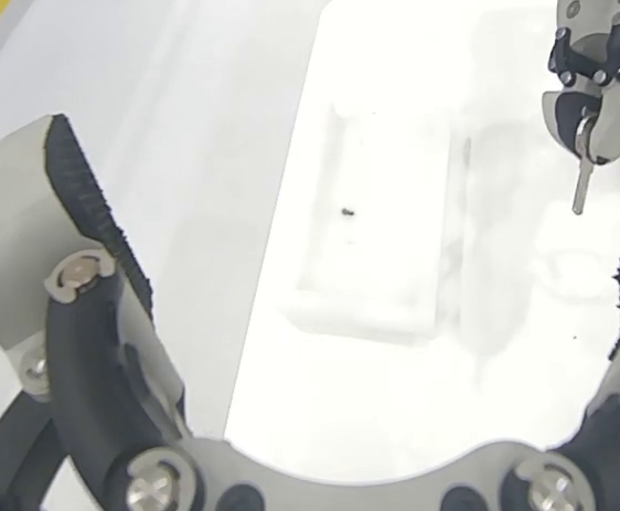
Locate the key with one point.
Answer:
[583, 183]

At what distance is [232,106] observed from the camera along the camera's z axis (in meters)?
1.528

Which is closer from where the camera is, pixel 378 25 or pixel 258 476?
pixel 258 476

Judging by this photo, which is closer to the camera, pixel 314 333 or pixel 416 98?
pixel 314 333

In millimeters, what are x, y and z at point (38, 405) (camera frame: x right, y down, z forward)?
(-43, 23, 93)

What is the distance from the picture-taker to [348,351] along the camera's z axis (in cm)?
55.9

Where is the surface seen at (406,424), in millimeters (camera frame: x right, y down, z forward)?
(90, 153, 520)

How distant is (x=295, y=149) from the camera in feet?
2.073

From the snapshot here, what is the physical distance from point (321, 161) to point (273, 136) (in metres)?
0.871

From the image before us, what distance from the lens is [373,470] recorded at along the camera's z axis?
51.3 centimetres

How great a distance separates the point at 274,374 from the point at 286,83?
3.716ft

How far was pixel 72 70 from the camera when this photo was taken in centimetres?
176.4

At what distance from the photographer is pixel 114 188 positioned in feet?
4.945

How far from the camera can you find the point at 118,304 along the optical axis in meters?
0.092

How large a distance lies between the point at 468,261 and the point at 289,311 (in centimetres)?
19.3

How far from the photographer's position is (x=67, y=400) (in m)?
0.080

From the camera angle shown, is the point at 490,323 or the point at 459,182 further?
the point at 459,182

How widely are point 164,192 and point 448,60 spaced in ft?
3.233
